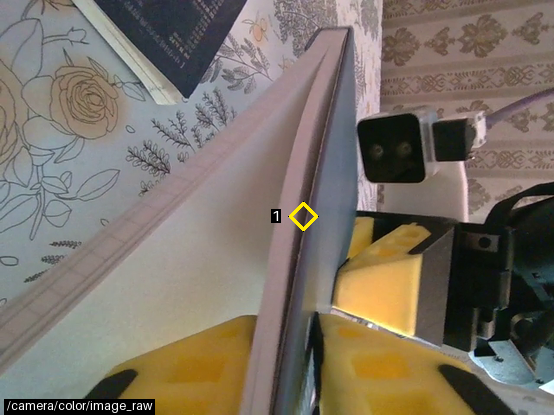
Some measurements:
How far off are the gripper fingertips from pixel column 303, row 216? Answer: 3.7 centimeters.
